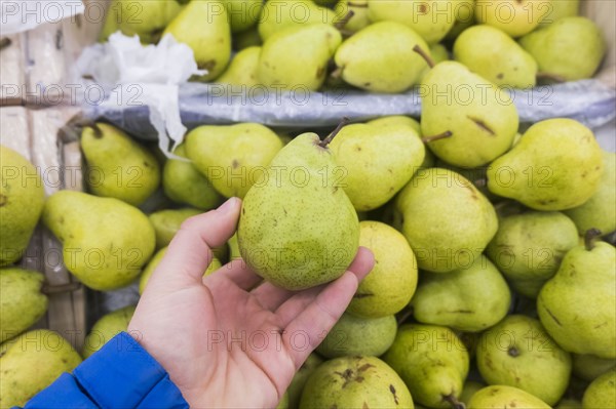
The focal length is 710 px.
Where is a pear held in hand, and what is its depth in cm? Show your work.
Location: (299, 217)
Edge pixels: (291, 289), (309, 133)
Size in the image = √((309 - 291)² + (289 - 133)²) = 157 px
True size ≈ 9.6 cm
Distance from the camera = focal length × true size / size in the image = 710 × 9.6 / 157 = 43.4 cm
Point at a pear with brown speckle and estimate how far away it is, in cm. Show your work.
Location: (582, 300)
Edge pixels: (578, 353), (589, 231)
Size in the image = √((589 - 578)² + (353 - 231)²) = 122 px
True size ≈ 9.2 cm
Distance from the camera = focal length × true size / size in the image = 710 × 9.2 / 122 = 53.5 cm
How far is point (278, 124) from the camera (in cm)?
60.5
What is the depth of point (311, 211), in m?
0.426
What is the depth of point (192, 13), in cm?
64.0
